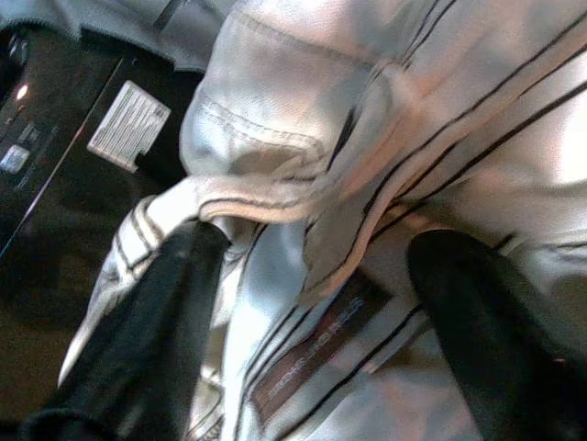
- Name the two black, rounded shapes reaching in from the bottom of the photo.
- Gripper fingers
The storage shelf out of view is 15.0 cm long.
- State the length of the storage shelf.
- 15.0 cm
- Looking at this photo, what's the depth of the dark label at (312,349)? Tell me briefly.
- Looks like 10.5 cm.
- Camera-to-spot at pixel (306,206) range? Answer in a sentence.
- That's 9.2 cm.
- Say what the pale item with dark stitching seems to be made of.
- Woven fabric
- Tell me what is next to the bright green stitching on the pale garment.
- The stitching is dark, not green.
